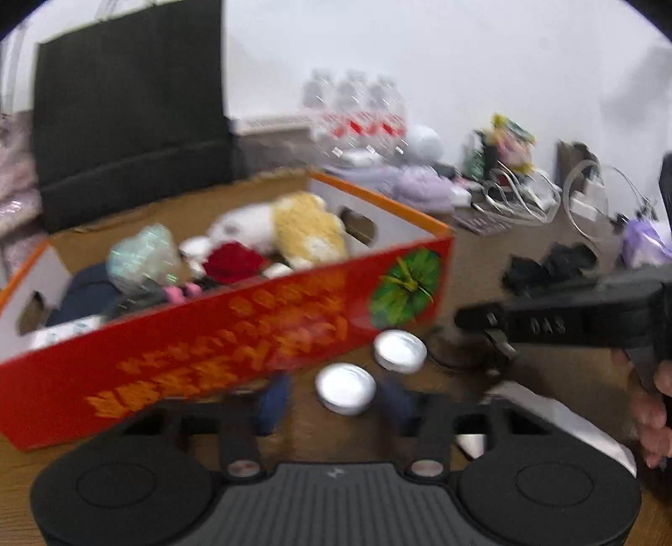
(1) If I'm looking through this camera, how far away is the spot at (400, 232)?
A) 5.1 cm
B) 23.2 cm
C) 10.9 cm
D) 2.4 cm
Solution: B
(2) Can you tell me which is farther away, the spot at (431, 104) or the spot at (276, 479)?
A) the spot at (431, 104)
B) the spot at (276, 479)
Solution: A
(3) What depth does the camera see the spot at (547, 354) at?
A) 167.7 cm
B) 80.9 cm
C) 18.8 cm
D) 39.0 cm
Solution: C
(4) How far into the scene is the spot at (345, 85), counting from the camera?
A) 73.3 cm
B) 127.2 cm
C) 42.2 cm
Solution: C
